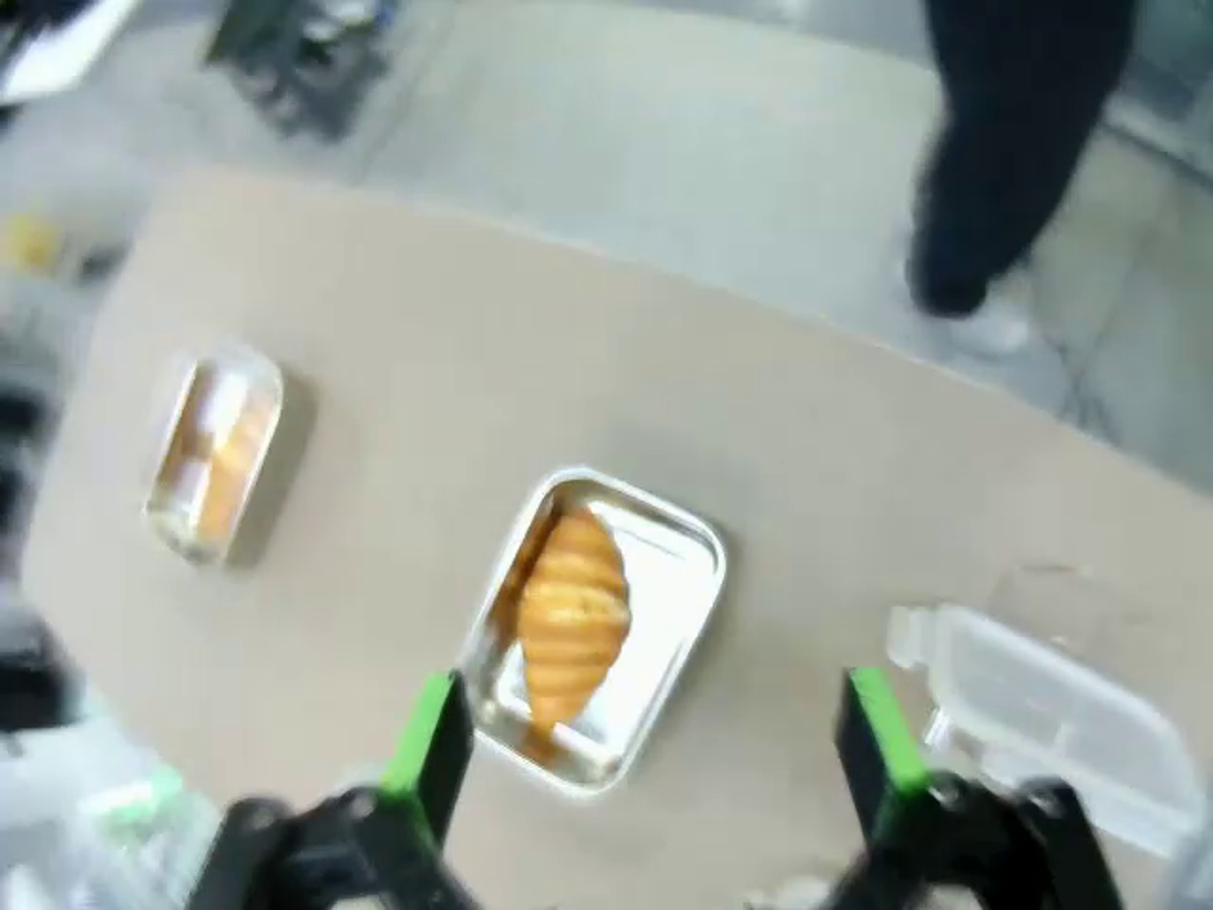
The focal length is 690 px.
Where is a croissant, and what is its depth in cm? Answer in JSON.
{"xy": [575, 617], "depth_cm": 41.6}
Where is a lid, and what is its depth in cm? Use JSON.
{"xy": [1043, 715], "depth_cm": 26.8}
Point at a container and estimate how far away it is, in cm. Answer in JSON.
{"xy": [230, 402], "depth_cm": 56.3}
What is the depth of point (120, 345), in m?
0.640
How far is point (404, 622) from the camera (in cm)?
49.3
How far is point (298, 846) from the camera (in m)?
0.087
